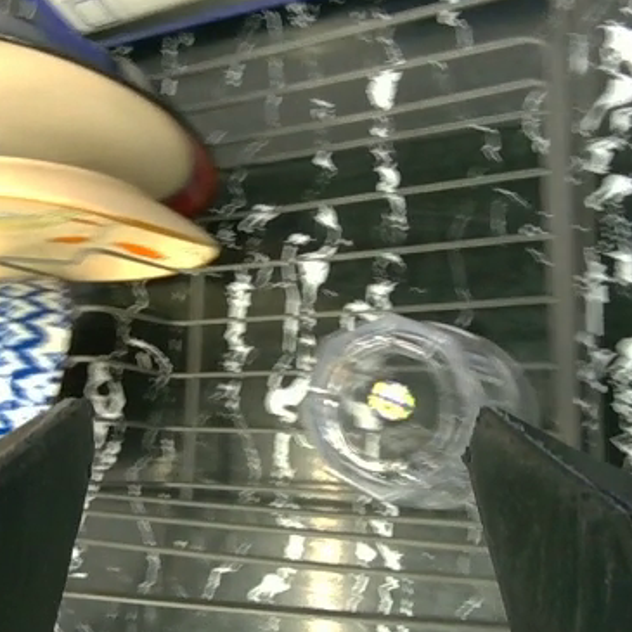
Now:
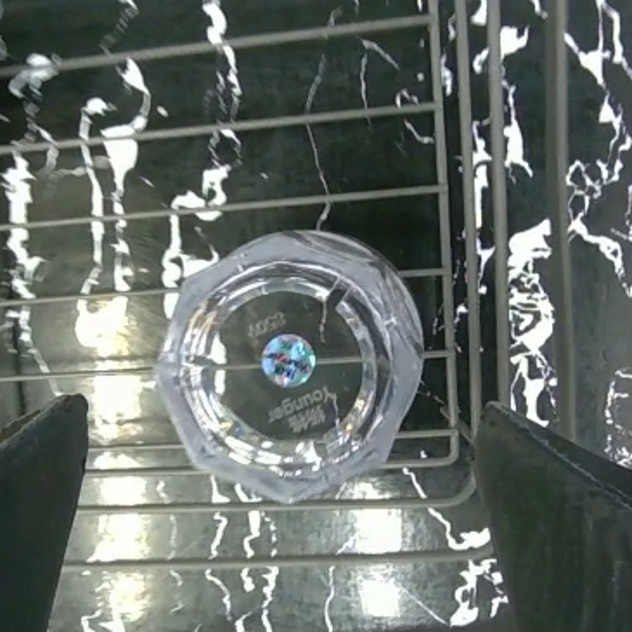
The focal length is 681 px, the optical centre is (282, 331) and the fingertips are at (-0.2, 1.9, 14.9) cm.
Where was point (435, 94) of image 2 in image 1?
[555, 227]
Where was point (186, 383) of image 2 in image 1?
[319, 413]
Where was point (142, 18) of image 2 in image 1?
[336, 177]
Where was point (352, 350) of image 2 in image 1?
[436, 395]
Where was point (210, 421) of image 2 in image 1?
[336, 442]
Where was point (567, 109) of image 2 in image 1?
out of view
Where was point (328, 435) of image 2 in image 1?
[417, 456]
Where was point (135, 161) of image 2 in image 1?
[326, 278]
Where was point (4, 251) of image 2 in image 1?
[224, 340]
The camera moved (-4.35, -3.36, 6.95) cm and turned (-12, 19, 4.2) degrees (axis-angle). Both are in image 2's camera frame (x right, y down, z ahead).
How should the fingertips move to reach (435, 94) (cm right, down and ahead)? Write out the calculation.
Same point in image 1: (555, 227)
Lens distortion: small
Corrected for the turn = (555, 227) rotated by (12, -19, -4.2) degrees = (310, 74)
Shift in x = 310 - 435 = -125 px
Pixels from centre = 310 - 282 = 28 px
Depth = (focal length × move right - pixels from centre × move ahead) / shift = (681 × (-4.35) - 28 × 6.95) / (-125) = (-2962.35 - 194.6) / (-125) = -3156.95 / (-125) = 25.3 cm
Right of the camera = (x - centre x) × depth / focal length = (435 - 282) × 25.3 / 681 = 5.7 cm
Down from the camera = (y - centre y) × depth / focal length = (94 - 331) × 25.3 / 681 = -8.8 cm
From the fingertips = (right, down, depth) - fingertips = (5.7, -8.8, 25.3) - (-0.2, 1.9, 14.9) = (5.9, -10.7, 10.4) cm
Between the fingers? no
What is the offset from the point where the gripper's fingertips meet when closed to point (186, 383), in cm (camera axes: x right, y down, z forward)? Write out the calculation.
Same point in image 1: (319, 413)
Lens distortion: small
Corrected for the turn = (319, 413) rotated by (12, -19, -4.2) degrees = (89, 275)
Shift in y = 275 - 383 = -108 px
Pixels from centre = 275 - 331 = -56 px
Depth = (focal length × move down - pixels from centre × move ahead) / shift = (681 × (-3.36) - (-56) × 6.95) / (-108) = (-2288.16 - (-389.2)) / (-108) = -1898.96 / (-108) = 17.6 cm
Right of the camera = (x - centre x) × depth / focal length = (186 - 282) × 17.6 / 681 = -2.5 cm
Down from the camera = (y - centre y) × depth / focal length = (383 - 331) × 17.6 / 681 = 1.3 cm
From the fingertips = (right, down, depth) - fingertips = (-2.5, 1.3, 17.6) - (-0.2, 1.9, 14.9) = (-2.3, -0.6, 2.7) cm
Between the fingers? no
